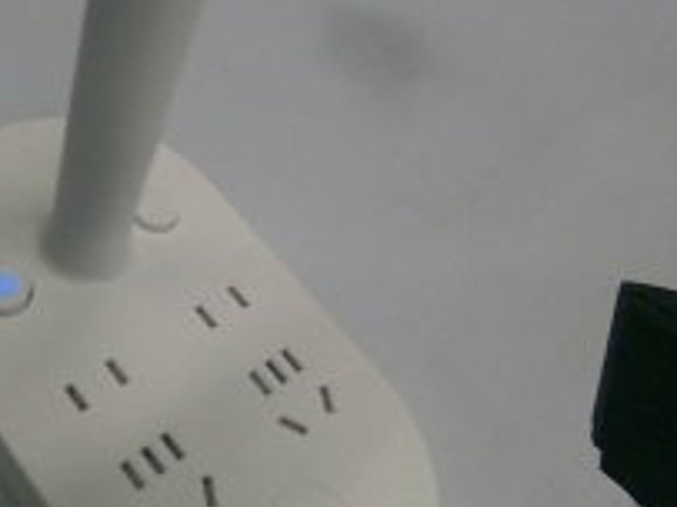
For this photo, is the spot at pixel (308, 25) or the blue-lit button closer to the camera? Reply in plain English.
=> The blue-lit button sits closer.
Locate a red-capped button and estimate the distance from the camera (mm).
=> I can't answer that: there isn't a red-capped button in the photo.
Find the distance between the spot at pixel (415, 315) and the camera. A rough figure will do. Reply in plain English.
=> It's about 277 mm away.
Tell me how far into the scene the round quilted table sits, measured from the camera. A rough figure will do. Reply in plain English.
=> This photo doesn't show any round quilted table.
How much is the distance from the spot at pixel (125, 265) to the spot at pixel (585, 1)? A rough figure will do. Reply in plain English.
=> It comes to 360 mm.
